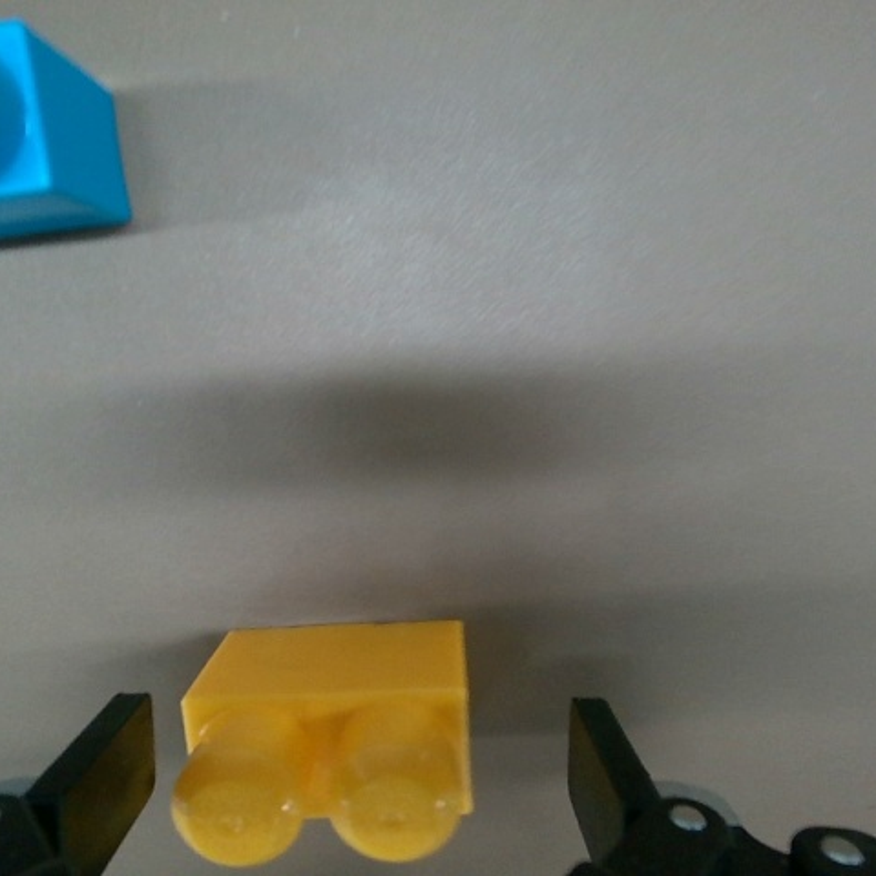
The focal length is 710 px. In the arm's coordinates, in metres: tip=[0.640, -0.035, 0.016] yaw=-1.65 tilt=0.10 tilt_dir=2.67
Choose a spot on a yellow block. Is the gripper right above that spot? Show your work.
Yellow block: pixel (325, 740)
Where the gripper would land: (364, 713)
Offset right in the image ≈ -0.007 m
Offset up in the image ≈ 0.000 m
Image right, in the arm's axes = (cos(yaw), sin(yaw)) = (cos(-1.65), sin(-1.65)) = (-0.079, -0.997)
Image up, in the arm's axes = (-sin(yaw), cos(yaw)) = (0.997, -0.079)
Move = offset right × image right + offset up × image up = -0.007 × (-0.079, -0.997) + 0.000 × (0.997, -0.079) = (0.001, 0.007) m
Target = tip + move = (0.640, -0.035) + (0.001, 0.007) = (0.641, -0.028) m
Distance to move = √(0.001² + 0.007²) = 0.007 m
Lined up (within 0.02 m)? 0.007 < 0.02, so yes
